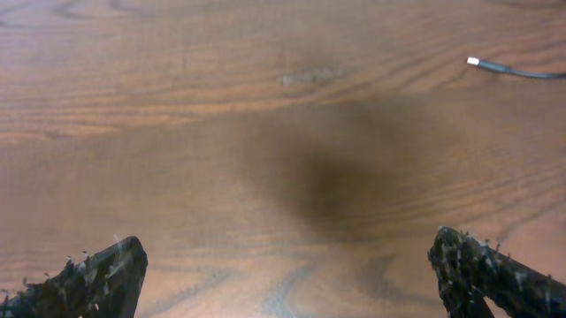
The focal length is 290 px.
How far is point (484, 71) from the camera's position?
35.2 centimetres

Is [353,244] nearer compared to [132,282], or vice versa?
[132,282]

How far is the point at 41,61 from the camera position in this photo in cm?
42.0

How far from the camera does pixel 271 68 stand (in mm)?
380

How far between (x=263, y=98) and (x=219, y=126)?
6.5cm

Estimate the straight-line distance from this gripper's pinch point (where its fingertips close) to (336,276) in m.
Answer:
0.200

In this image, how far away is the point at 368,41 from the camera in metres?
0.386

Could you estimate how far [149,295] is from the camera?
278 mm

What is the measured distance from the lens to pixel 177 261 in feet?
0.947

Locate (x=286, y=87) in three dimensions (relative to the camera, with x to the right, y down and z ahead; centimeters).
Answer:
(0.8, -8.9, 36.4)

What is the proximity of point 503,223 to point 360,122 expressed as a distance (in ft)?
0.569

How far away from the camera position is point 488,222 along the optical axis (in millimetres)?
280

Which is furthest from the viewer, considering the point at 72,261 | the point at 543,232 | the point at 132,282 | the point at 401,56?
the point at 401,56

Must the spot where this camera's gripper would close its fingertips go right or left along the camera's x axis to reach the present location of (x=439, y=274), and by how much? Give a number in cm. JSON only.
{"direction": "right", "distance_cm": 5.1}

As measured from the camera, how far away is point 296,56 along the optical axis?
0.384 m

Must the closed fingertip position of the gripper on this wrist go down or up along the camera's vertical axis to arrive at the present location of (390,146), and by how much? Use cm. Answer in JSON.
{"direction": "up", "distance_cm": 4.8}

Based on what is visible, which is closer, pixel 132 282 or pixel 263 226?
pixel 132 282

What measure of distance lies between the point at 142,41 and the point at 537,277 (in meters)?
0.484

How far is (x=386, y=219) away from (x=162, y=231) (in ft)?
0.762

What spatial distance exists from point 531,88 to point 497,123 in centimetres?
6.9

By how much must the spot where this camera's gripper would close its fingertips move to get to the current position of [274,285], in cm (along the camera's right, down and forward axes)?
(-0.5, 8.7, 17.8)

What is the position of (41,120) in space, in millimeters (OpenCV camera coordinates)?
(-316, -49, 375)

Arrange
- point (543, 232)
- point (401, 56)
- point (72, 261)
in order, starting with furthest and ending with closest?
point (401, 56), point (72, 261), point (543, 232)

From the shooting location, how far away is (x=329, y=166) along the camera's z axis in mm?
317

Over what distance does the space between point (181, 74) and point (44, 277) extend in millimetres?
277

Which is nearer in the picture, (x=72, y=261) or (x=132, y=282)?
(x=132, y=282)

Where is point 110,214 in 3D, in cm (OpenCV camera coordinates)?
(-18.8, 6.3, 31.5)
